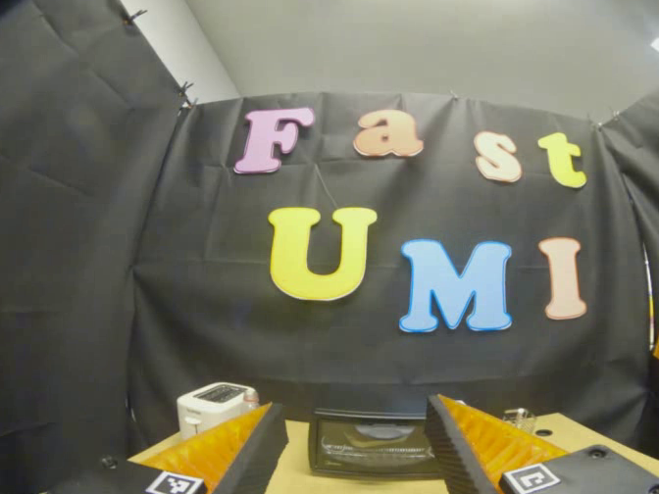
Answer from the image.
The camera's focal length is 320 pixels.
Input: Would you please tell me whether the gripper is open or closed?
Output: It is open
Input: camera to the spot at pixel (491,272) distance pls
Output: 88.4 cm
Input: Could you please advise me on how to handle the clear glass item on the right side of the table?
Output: Gently, as it may break
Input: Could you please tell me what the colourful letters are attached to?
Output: The colourful letters are on the black cloth backdrop.
